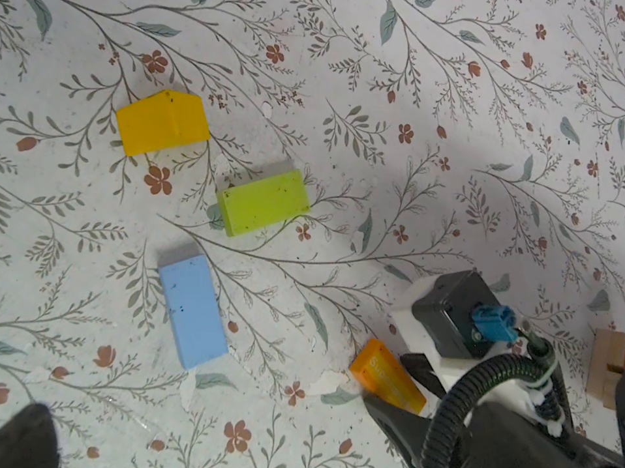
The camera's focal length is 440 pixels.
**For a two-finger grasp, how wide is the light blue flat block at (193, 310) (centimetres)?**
2.9 cm.

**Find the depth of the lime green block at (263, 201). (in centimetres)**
29.9 cm.

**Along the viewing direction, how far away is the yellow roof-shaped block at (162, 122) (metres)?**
0.272 m.

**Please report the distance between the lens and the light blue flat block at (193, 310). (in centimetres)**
27.2 cm.

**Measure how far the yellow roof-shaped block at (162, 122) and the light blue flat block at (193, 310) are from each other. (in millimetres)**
110 mm.

